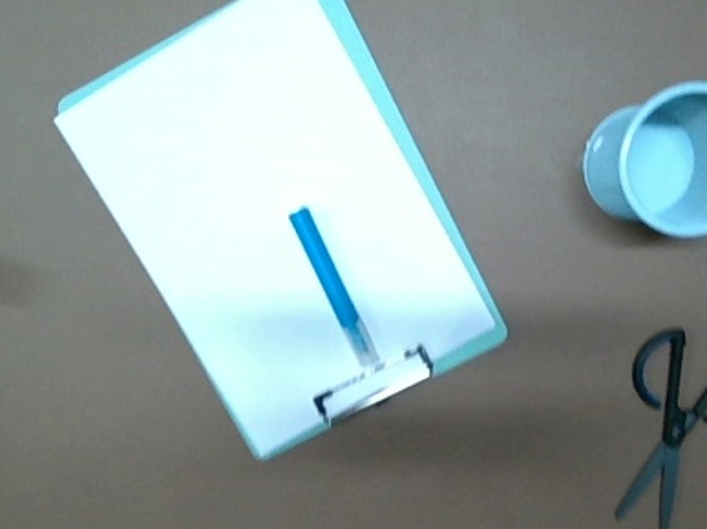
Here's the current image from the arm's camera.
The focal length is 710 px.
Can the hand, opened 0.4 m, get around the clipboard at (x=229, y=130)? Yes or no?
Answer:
yes
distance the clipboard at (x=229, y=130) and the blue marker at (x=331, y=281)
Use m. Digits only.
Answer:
0.133
